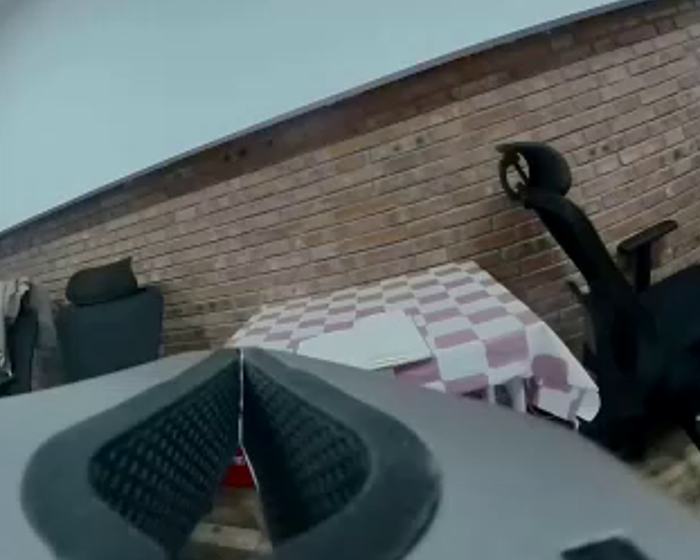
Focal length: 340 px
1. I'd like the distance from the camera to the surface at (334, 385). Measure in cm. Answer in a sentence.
The surface at (334, 385) sits 9.5 cm from the camera.
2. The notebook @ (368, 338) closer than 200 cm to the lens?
yes
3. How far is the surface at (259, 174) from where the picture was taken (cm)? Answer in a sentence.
The surface at (259, 174) appears at a camera distance of 124.5 cm.
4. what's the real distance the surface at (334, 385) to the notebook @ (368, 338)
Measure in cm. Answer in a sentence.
The direct distance between the surface at (334, 385) and the notebook @ (368, 338) works out to 76.0 cm.
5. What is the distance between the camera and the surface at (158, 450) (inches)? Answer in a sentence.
The depth of the surface at (158, 450) is 2.8 in.
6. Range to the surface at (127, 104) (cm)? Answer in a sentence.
The estimated depth of the surface at (127, 104) from the camera is 106.8 cm.
